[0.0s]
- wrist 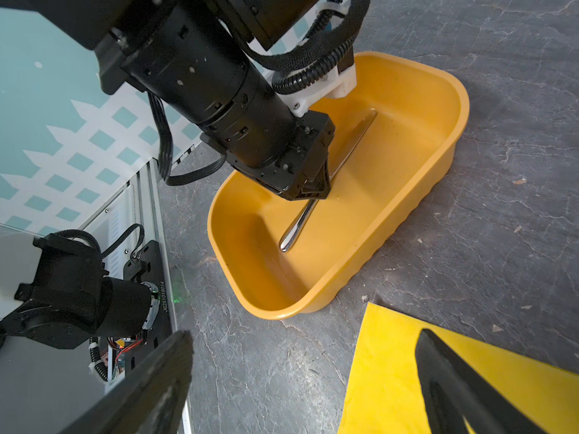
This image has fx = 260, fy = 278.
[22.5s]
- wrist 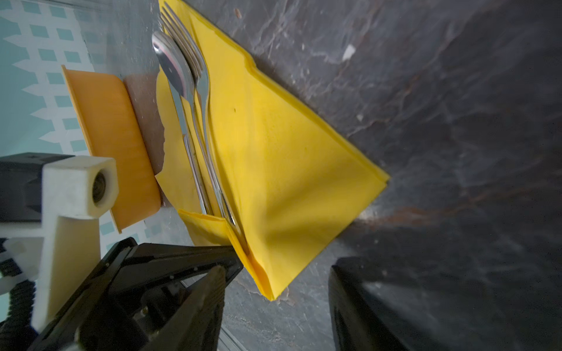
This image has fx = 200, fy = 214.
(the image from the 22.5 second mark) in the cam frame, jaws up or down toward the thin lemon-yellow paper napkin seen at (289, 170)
The answer is up.
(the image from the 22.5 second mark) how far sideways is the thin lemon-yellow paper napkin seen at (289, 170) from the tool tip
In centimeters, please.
It comes to 0.8cm to the right.
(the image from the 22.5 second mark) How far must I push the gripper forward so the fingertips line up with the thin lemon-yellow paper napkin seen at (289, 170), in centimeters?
About 2.3cm along the axis.
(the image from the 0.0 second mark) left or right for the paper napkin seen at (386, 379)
From what I can see, right.
